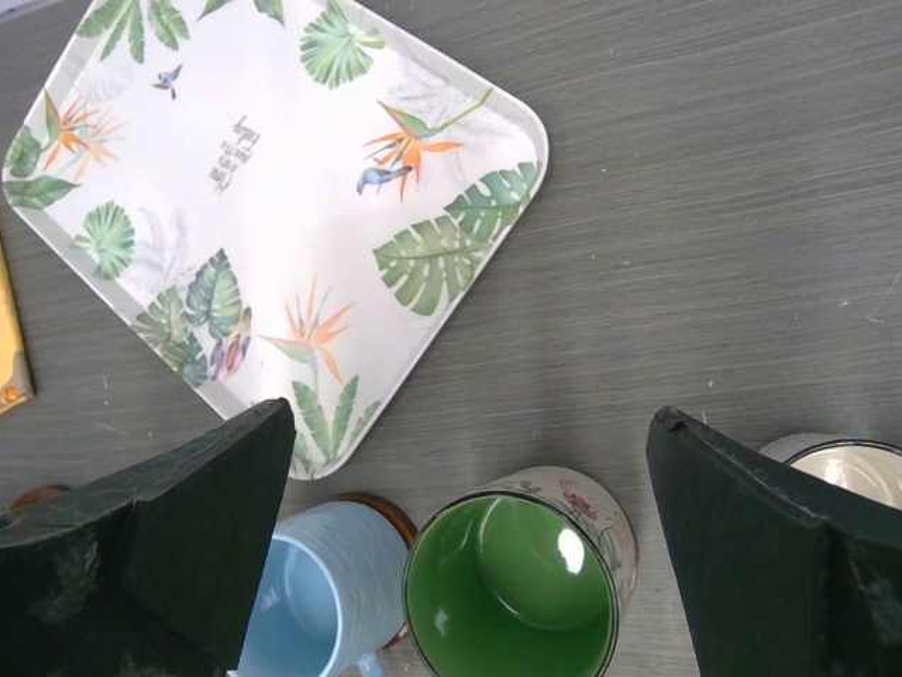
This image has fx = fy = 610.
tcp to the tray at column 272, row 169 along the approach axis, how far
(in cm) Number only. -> 32.6
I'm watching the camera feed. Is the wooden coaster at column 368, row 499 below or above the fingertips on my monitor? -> below
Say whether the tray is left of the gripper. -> yes
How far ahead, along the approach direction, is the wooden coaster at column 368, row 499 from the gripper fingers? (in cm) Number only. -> 10.8
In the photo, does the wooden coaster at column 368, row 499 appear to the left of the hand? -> yes
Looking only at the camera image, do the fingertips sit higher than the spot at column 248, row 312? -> no
